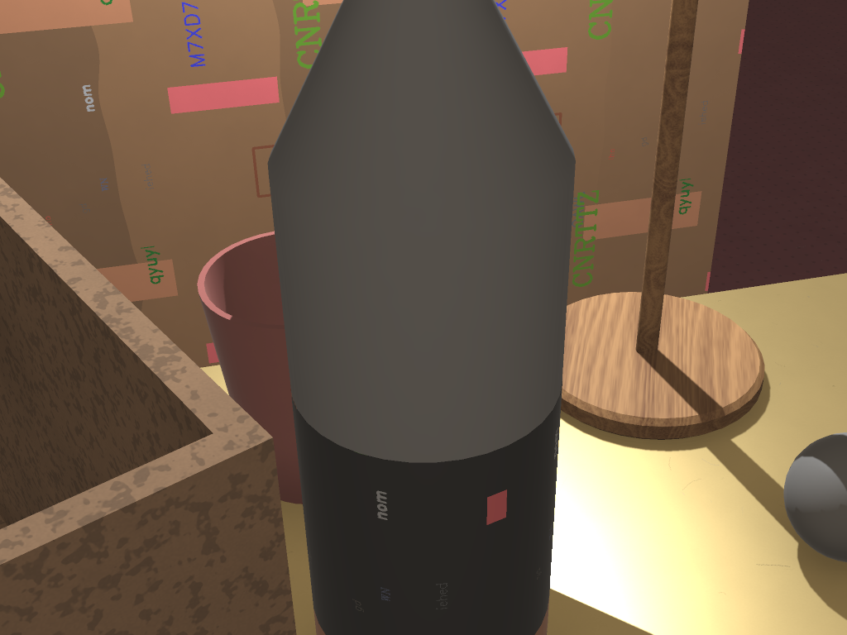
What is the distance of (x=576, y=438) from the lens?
1.896ft

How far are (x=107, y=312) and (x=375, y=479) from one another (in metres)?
0.099

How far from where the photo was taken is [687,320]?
2.108 ft

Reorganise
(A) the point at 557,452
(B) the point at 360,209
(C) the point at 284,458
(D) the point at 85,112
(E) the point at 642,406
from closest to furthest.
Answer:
(B) the point at 360,209 → (A) the point at 557,452 → (C) the point at 284,458 → (E) the point at 642,406 → (D) the point at 85,112

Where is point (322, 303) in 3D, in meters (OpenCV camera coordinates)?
(-0.028, -0.004, 0.310)

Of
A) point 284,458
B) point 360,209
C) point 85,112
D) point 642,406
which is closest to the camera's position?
point 360,209

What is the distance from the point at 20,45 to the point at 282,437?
1.676 ft

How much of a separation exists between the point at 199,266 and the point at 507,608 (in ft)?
2.263

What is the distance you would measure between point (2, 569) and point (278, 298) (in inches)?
13.69

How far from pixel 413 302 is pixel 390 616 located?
12.3 centimetres

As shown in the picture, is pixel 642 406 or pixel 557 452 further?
pixel 642 406

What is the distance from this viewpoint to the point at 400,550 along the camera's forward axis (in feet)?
1.145

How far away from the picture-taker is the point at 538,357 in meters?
0.326

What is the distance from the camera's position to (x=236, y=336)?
0.480 m

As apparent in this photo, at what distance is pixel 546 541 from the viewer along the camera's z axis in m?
0.379

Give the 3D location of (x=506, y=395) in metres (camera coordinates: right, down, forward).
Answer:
(0.024, 0.023, 0.323)

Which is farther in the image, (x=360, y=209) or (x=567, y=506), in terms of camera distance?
(x=567, y=506)

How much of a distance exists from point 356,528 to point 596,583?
7.11 inches

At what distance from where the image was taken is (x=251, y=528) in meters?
0.245

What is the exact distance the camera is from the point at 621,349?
62.0cm

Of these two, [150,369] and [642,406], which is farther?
[642,406]

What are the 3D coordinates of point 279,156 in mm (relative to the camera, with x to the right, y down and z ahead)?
(-40, -44, 310)

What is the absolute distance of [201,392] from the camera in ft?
0.823
